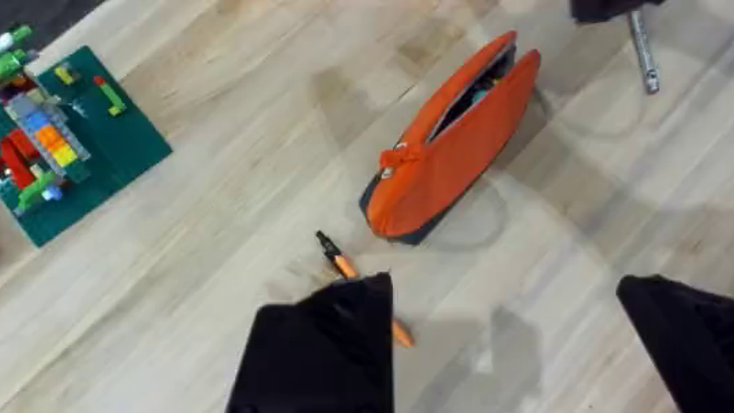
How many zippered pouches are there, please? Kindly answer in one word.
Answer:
One
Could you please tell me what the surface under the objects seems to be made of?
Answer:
It seems to be made of light-coloured wood.
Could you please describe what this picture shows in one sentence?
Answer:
A light wooden surface holds an open orange zippered pouch, an orange and black pen, and a green baseplate with colourful toy bricks, with dark gripper fingers at the bottom edge.
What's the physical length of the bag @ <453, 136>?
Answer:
22.2 cm
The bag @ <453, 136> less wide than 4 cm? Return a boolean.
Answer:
false
